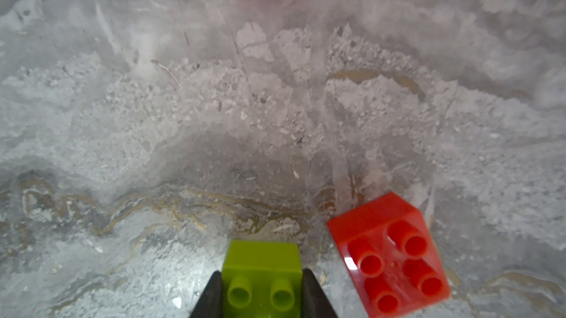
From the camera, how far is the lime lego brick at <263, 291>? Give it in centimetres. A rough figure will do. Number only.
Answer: 8
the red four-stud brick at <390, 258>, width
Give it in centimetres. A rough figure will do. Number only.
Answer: 3
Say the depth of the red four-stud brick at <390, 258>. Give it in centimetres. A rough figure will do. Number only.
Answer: 8
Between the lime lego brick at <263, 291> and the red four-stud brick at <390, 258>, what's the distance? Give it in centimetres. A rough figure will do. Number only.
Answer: 5
